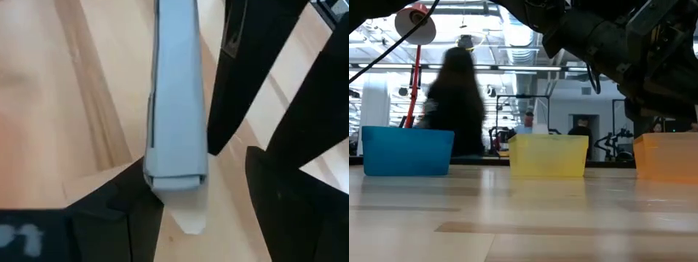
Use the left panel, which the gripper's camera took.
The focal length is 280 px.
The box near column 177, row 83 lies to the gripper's left.
